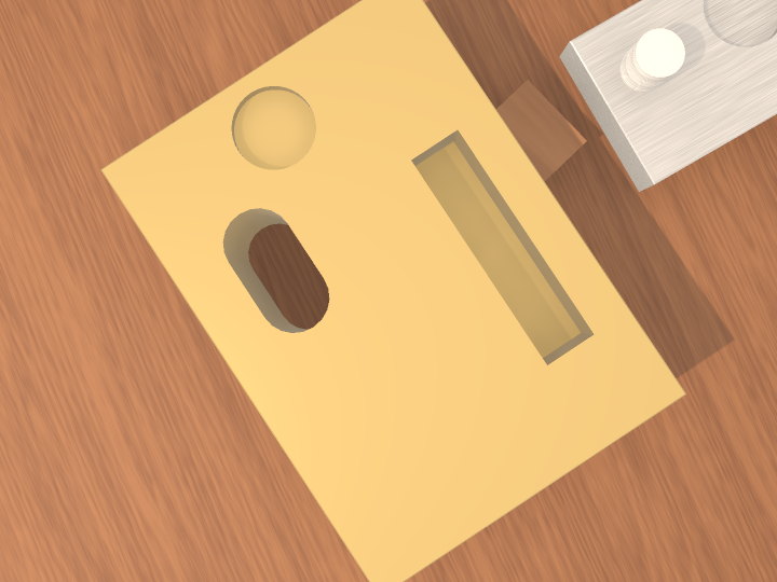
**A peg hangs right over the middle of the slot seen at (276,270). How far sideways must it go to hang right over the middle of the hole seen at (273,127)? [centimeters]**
4.9 cm.

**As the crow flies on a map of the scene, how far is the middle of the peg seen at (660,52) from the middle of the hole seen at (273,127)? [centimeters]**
13.9 cm.

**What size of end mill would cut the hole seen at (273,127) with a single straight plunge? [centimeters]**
2.9 cm.

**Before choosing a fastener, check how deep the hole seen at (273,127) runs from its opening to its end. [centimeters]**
0.4 cm.

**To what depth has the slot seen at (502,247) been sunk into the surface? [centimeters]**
1.7 cm.

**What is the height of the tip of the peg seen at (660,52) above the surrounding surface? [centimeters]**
1.7 cm.

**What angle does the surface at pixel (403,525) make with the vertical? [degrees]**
90 deg.

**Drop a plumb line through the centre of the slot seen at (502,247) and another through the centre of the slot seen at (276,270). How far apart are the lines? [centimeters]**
7.7 cm.

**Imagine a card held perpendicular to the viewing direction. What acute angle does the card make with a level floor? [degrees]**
1 deg.

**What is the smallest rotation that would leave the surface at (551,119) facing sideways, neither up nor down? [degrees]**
90 deg.

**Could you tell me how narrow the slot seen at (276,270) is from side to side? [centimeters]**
2.4 cm.

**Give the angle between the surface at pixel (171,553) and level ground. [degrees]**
0 deg.

